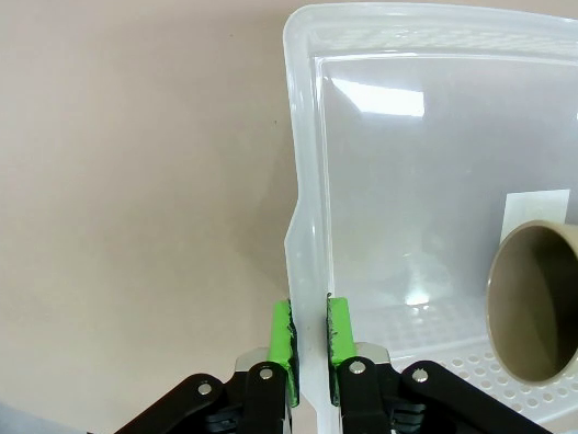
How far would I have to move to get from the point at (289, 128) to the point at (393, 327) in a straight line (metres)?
0.142
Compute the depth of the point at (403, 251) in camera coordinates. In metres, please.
0.225
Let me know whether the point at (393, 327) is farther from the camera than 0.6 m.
no
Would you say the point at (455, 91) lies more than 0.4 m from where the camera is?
no
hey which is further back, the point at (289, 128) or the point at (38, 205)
point at (38, 205)
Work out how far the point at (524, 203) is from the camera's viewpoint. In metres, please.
0.209
